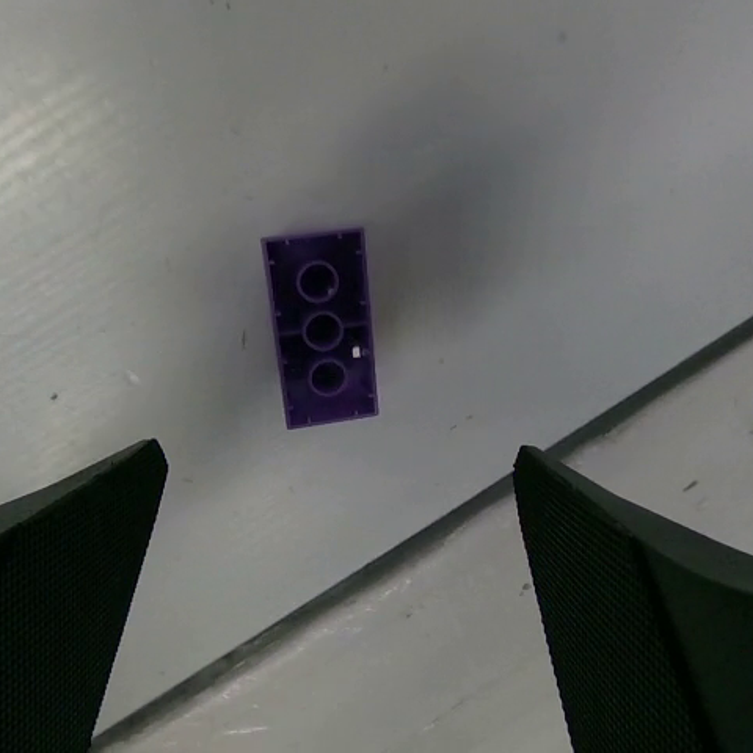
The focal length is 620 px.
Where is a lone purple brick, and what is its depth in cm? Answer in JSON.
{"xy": [319, 328], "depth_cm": 18.7}
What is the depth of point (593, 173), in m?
0.209
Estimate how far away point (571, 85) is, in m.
0.198
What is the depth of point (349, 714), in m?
0.266
